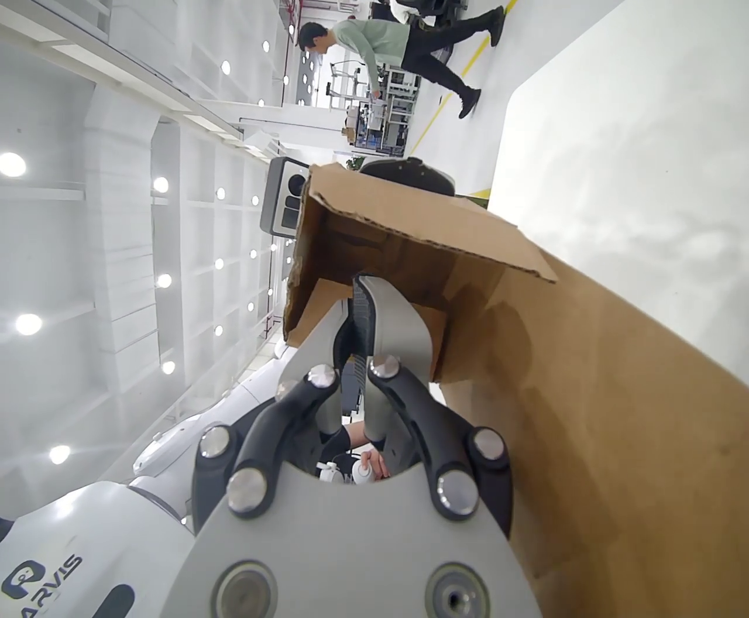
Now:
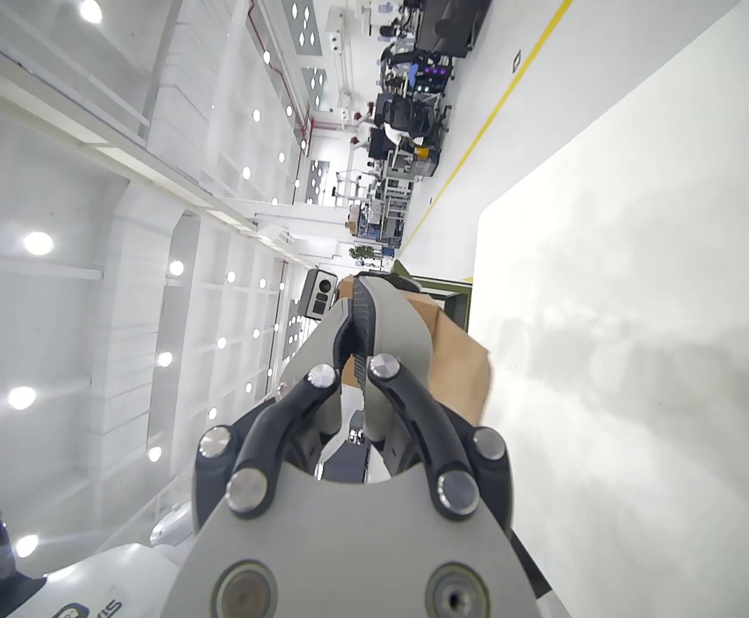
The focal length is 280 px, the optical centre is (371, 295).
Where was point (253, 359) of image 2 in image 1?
[252, 279]
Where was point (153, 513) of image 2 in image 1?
[174, 417]
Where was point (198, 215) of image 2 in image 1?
[177, 122]
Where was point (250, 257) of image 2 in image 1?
[239, 171]
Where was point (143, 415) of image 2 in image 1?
[151, 334]
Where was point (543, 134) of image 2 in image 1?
[587, 11]
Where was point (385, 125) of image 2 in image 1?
[390, 0]
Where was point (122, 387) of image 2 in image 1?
[126, 308]
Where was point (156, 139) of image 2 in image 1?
[119, 31]
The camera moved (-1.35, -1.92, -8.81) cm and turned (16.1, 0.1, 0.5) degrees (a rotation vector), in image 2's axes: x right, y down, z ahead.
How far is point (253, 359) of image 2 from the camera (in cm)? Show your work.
In image 1: (252, 279)
Lens distortion: small
Corrected for the turn = (252, 279) rotated by (-16.1, -0.1, -0.5) degrees = (249, 360)
Parallax in x = 249 - 253 = -4 px, too small to triangulate
Estimated depth ≈ 585.1 cm
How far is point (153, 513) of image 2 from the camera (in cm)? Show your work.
In image 1: (174, 417)
Lens distortion: too large to triangulate
Estimated depth ≈ 365.1 cm
